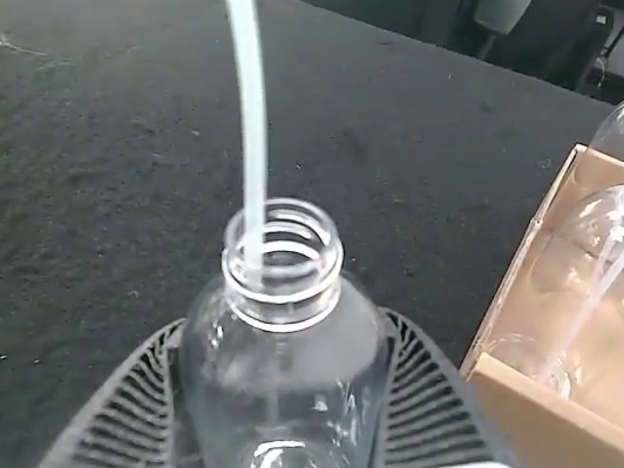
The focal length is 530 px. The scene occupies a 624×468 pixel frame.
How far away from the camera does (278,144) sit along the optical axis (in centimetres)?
32.3

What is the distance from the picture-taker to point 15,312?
0.230 m

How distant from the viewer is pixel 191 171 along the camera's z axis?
0.299 m

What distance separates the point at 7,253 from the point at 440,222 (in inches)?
8.64

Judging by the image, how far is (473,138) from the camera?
1.129 ft

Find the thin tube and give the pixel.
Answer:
(246,101)

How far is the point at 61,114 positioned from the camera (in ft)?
1.086

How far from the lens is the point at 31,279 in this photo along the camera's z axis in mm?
244

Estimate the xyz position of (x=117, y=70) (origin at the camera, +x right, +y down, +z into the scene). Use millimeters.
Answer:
(-134, -112, 368)

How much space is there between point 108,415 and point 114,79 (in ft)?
1.047

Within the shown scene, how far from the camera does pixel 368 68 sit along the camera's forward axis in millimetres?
391

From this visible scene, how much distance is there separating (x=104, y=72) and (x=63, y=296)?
0.191m

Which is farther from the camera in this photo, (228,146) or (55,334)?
(228,146)

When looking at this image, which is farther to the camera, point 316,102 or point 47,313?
point 316,102

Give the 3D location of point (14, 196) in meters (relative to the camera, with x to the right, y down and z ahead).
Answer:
(-0.157, -0.020, 0.282)

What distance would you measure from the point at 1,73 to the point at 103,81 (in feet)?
0.220

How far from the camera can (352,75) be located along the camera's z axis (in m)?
0.384
